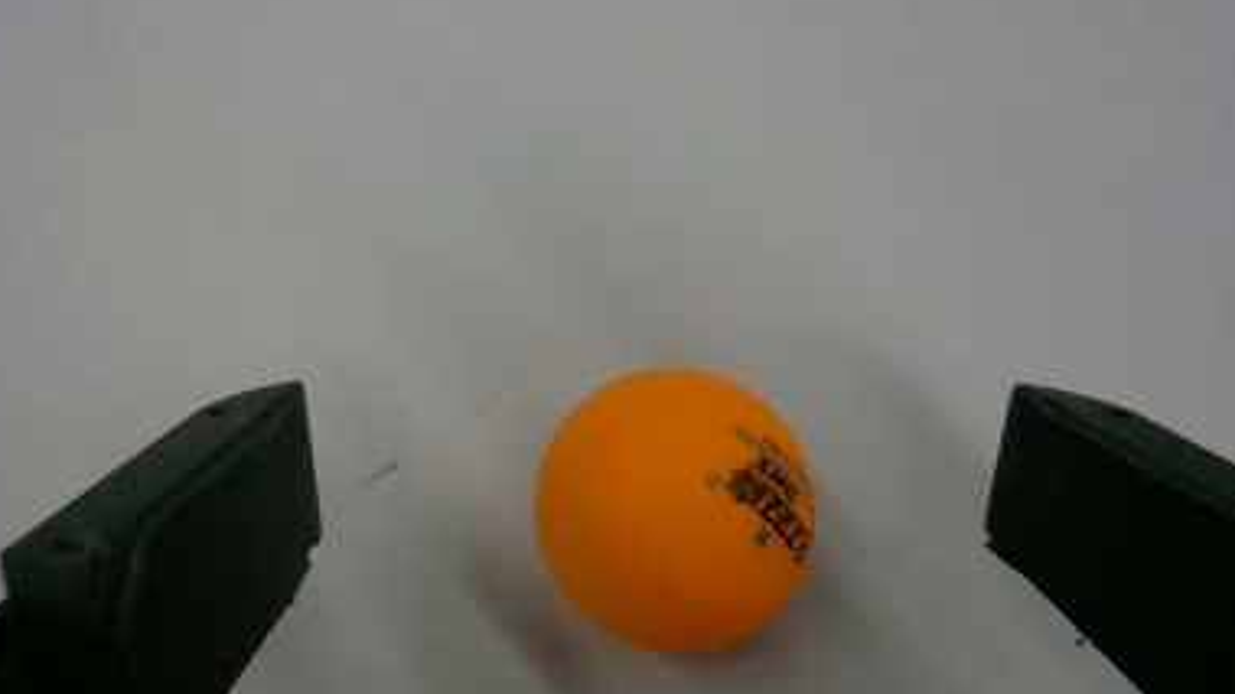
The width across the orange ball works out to 0.04 m.
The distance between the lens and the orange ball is 0.09 m.
